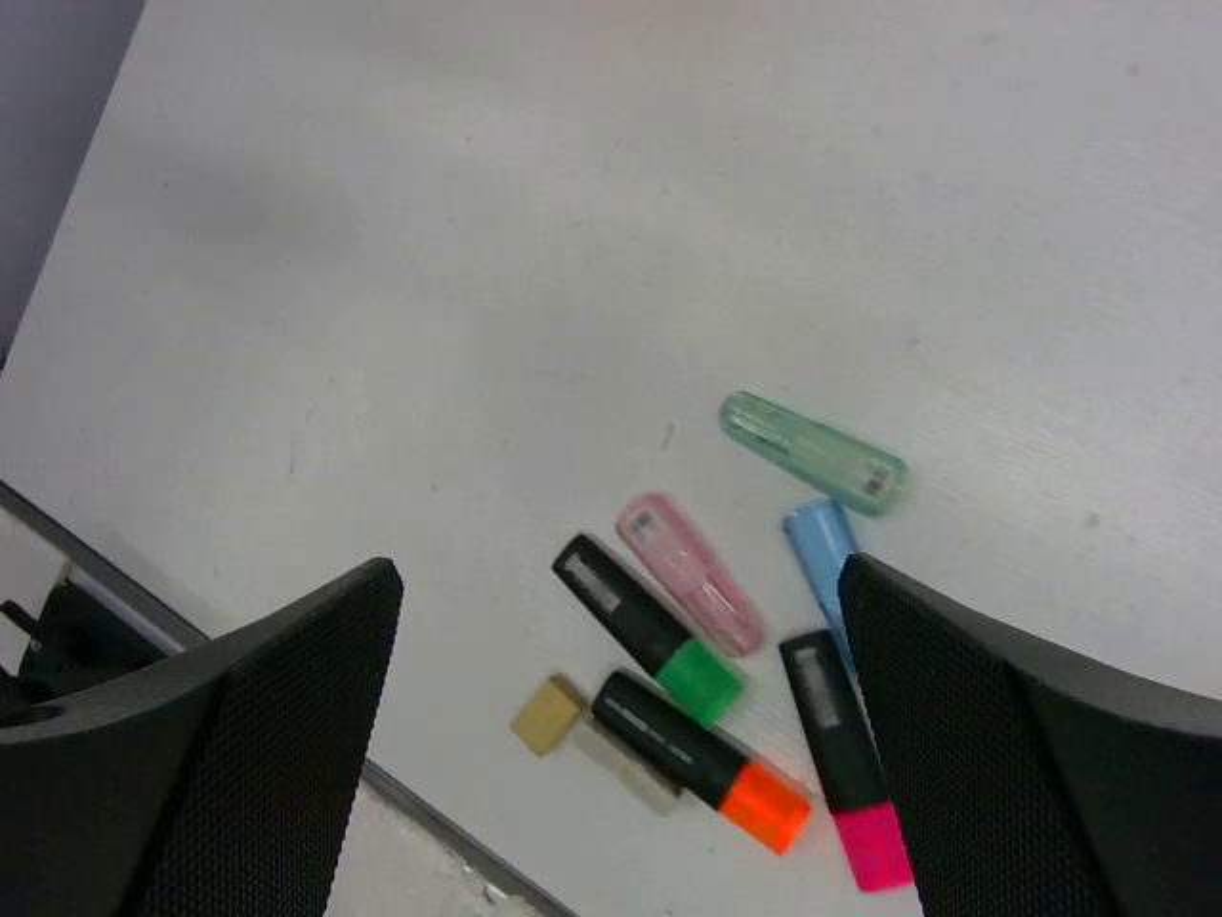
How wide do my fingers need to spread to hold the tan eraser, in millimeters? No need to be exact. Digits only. 24
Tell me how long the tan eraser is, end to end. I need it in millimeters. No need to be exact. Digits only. 36
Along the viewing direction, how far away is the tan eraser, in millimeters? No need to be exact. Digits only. 355
